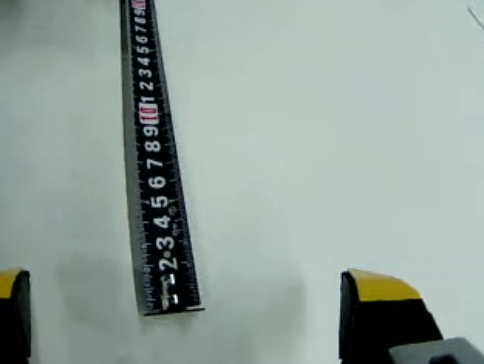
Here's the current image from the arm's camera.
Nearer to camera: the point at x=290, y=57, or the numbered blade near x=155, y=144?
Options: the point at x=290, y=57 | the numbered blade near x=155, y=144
the numbered blade near x=155, y=144
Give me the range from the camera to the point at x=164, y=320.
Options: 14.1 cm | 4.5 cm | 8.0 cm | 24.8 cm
14.1 cm
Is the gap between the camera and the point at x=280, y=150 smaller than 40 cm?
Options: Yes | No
Yes
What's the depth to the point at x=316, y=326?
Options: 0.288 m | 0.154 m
0.154 m
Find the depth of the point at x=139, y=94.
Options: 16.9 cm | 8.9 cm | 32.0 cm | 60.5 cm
16.9 cm
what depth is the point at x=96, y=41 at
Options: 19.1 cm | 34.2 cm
19.1 cm
